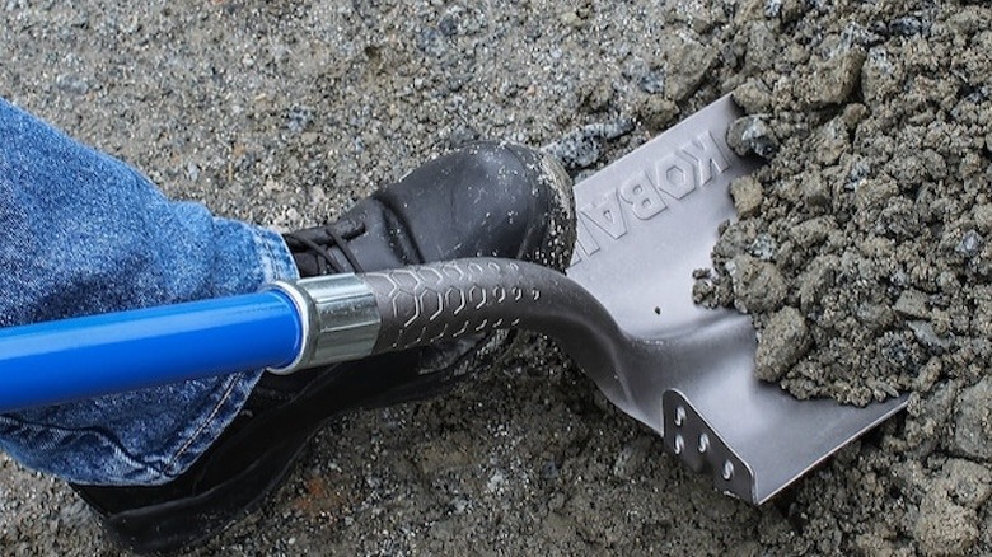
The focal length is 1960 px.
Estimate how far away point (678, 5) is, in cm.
116.6
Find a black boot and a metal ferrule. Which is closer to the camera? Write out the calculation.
Black boot: pixel (305, 399), depth ≈ 100.6 cm
Metal ferrule: pixel (332, 319), depth ≈ 86.8 cm
Comparison: 86.8 < 100.6
Answer: metal ferrule
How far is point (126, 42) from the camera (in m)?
1.187
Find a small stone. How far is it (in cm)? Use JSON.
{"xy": [781, 343], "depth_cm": 104.7}
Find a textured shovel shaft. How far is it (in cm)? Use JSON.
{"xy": [494, 309], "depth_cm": 93.7}
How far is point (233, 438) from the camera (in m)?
1.008
